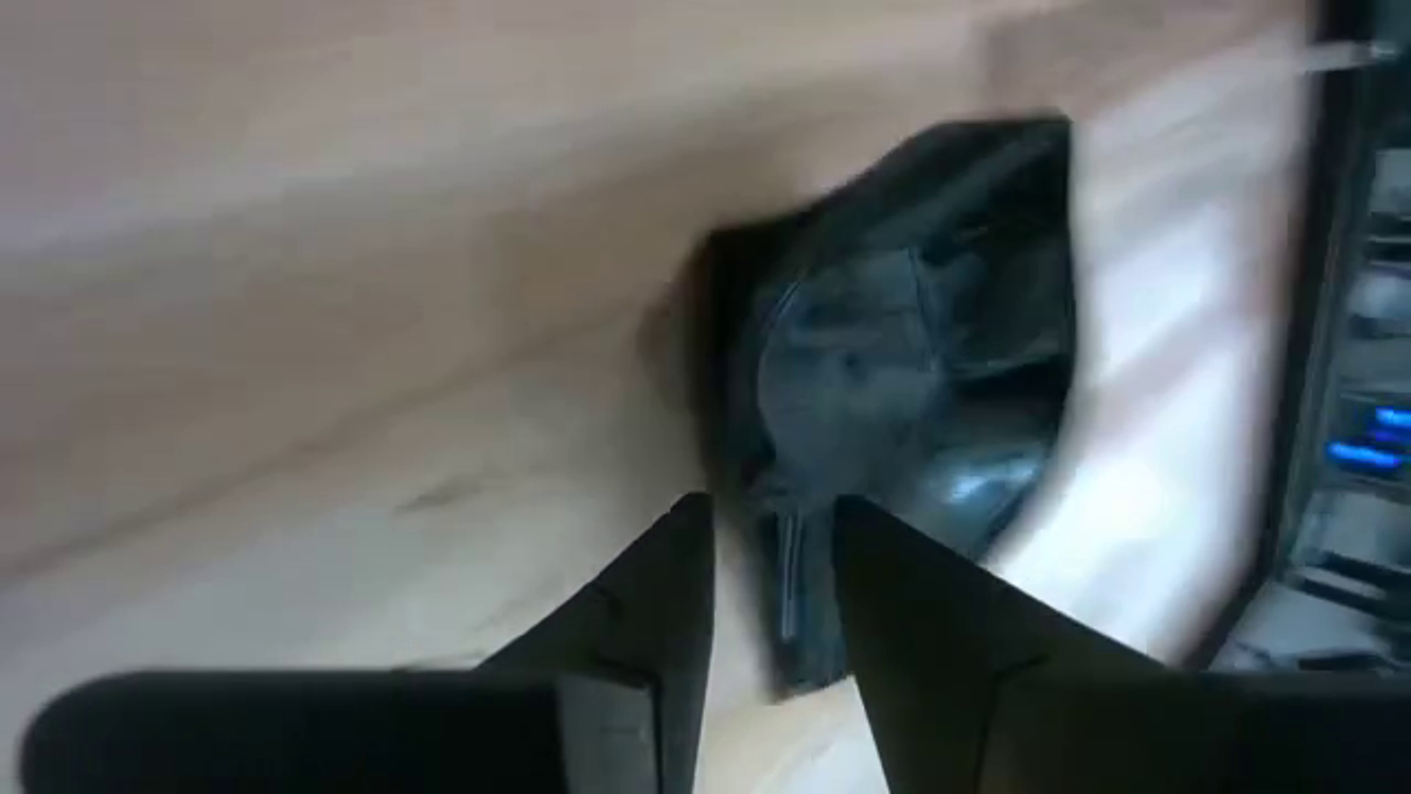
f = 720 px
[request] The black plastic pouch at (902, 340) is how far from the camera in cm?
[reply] approximately 15.5cm
